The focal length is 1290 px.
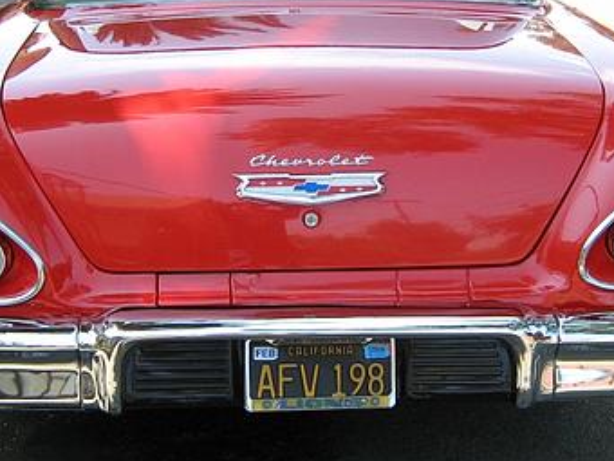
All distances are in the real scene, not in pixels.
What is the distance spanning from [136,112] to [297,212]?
46cm

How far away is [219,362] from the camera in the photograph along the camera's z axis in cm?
310

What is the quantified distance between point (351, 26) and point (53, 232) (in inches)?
47.1

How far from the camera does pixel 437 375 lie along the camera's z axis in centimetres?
315

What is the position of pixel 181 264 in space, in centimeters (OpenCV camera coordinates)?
(-30, 8, 312)

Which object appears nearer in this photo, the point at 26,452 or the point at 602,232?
the point at 602,232

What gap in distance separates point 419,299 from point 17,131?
1057 mm

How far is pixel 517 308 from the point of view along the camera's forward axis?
312 cm

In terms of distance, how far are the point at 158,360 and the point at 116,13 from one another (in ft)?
4.84

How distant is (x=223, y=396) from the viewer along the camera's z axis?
3.14m

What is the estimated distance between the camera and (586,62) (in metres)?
3.53

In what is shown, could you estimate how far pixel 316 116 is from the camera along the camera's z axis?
10.2 feet

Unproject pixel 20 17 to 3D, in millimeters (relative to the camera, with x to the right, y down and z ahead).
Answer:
(-951, -709, 4296)

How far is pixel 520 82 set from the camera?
330 cm

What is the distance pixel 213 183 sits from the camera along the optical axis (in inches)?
121

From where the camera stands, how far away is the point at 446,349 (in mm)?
3117

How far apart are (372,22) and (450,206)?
98 cm

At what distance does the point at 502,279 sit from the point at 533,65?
649mm

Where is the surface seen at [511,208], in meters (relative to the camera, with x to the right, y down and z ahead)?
(0.50, -0.05, 3.13)

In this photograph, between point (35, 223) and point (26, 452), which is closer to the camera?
point (35, 223)

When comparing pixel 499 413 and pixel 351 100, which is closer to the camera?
pixel 351 100
